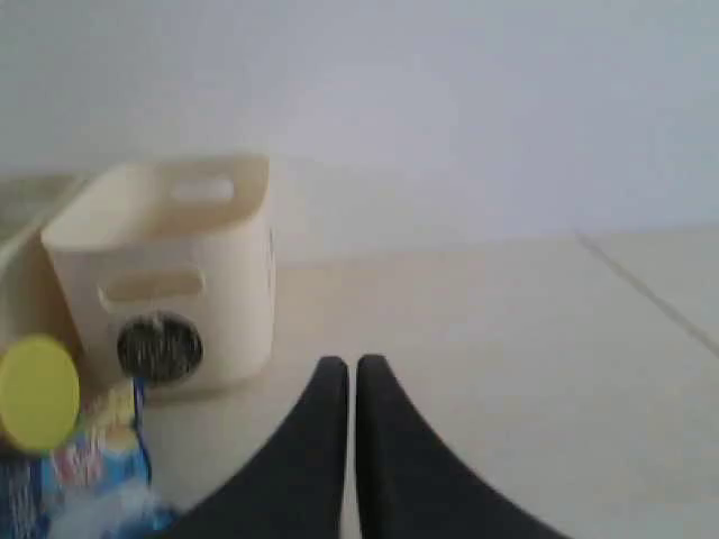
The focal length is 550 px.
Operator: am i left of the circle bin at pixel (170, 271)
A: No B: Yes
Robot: A
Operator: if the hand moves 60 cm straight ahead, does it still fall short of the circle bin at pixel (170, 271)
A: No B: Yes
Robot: A
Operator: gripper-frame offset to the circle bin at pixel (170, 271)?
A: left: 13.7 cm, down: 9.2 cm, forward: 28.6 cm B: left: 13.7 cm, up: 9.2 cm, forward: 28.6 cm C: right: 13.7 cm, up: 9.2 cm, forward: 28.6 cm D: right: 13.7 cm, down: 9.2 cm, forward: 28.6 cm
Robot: A
